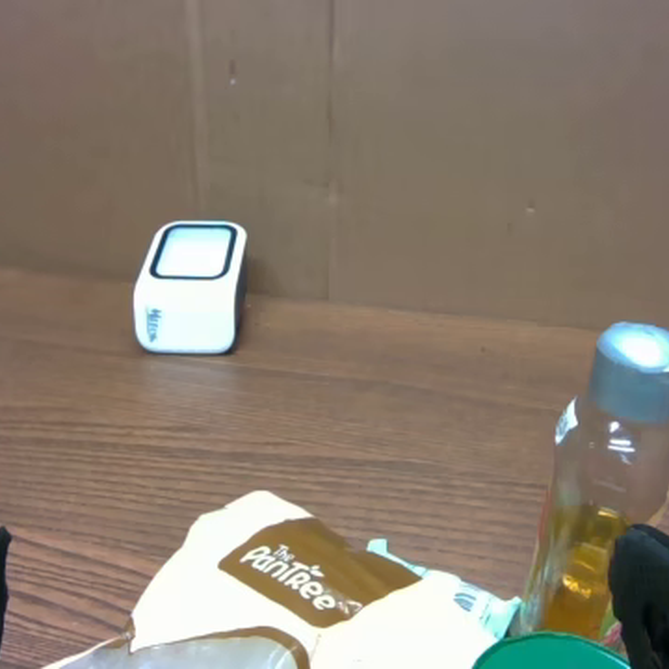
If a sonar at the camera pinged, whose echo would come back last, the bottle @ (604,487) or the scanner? the scanner
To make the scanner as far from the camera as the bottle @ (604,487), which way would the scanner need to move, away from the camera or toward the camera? toward the camera
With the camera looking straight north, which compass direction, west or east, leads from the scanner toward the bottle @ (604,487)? east
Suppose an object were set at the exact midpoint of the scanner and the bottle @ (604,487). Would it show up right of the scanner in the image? yes
